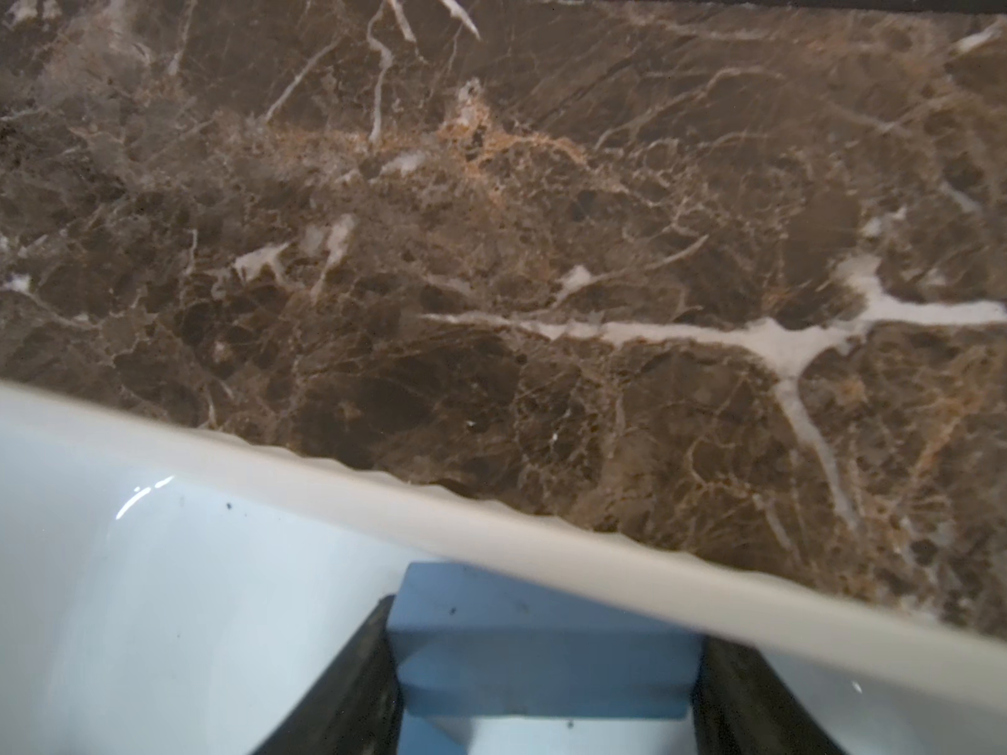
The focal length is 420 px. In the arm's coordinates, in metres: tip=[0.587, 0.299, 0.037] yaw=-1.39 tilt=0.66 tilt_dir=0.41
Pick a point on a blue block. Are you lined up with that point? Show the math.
Blue block: at (543, 627)
Where the gripper would land, going straight down: (548, 615)
Offset right in the picture ≈ 0.002 m
Offset up in the picture ≈ 0.005 m (as if seen from straight overhead; perspective puts the point's pixel below the landing spot)
Picture right, in the arm's axes = (cos(yaw), sin(yaw)) = (cos(-1.39), sin(-1.39)) = (0.180, -0.984)
Picture up, in the arm's axes = (-sin(yaw), cos(yaw)) = (0.984, 0.180)
Move = offset right * picture right + offset up * picture up = 0.002 * (0.180, -0.984) + 0.005 * (0.984, 0.180) = (0.005, -0.001) m
New position = tip + move = (0.587, 0.299) + (0.005, -0.001) = (0.592, 0.298) m
Distance to move = sqrt(0.005^2 + (-0.001)^2) = 0.005 m
Lined up (within 0.02 m)? 0.005 < 0.02, so yes
